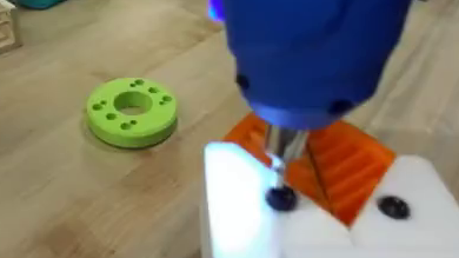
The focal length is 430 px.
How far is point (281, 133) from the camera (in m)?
0.11
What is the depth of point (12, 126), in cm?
40.4
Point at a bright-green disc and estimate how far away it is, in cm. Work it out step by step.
Pixel: (131, 108)
Endpoints: (87, 113), (177, 113)
Span in the image = 177 − 87 = 90 px
True span ≈ 8.4 cm
Depth = focal length × true span ÷ span in the image = 430 × 8.4 ÷ 90 = 40.1 cm
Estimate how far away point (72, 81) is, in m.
0.47
